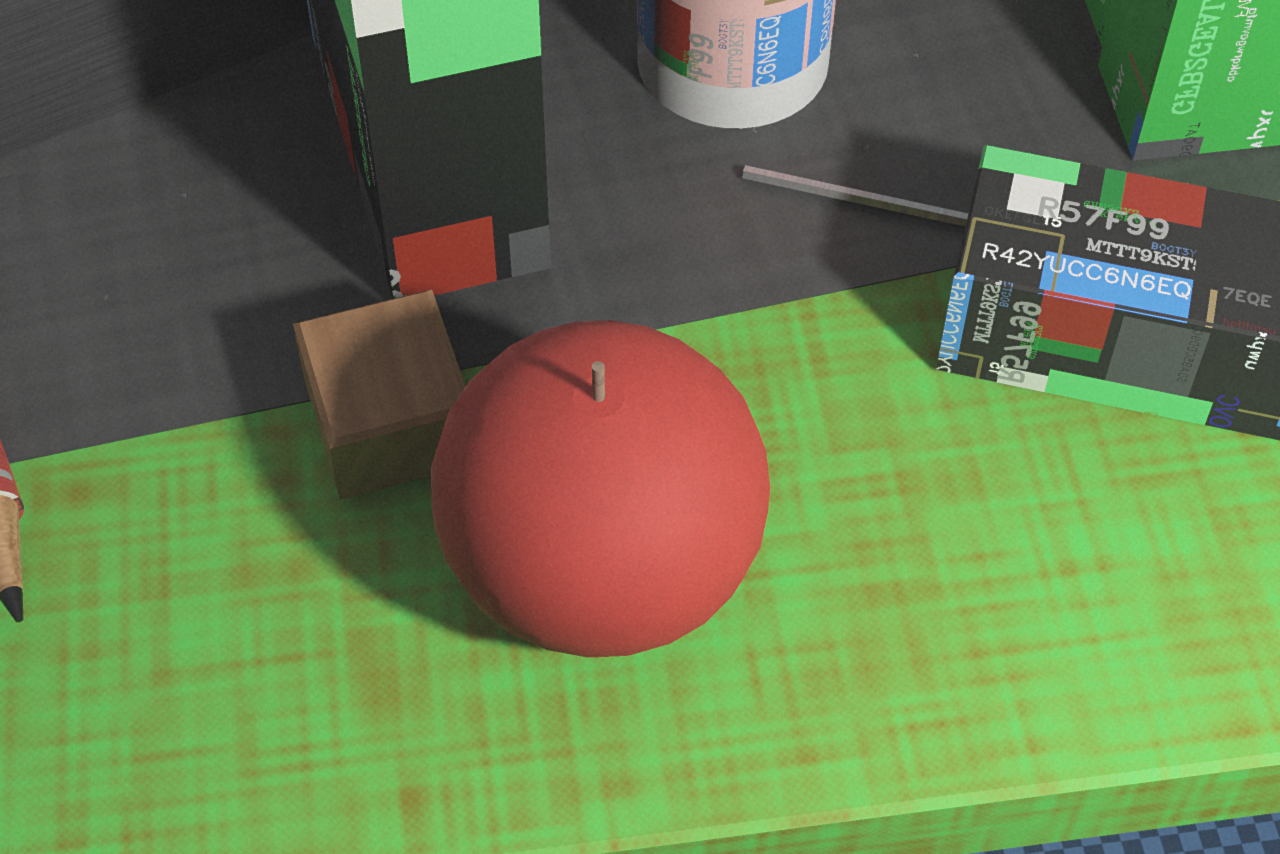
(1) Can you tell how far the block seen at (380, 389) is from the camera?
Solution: approx. 48.8 cm
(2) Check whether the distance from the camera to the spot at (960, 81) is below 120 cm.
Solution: yes
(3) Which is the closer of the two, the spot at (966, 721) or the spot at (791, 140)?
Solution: the spot at (966, 721)
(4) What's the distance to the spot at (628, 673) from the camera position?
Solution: approx. 47.4 cm
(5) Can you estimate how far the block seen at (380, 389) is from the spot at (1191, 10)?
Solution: approx. 21.3 cm
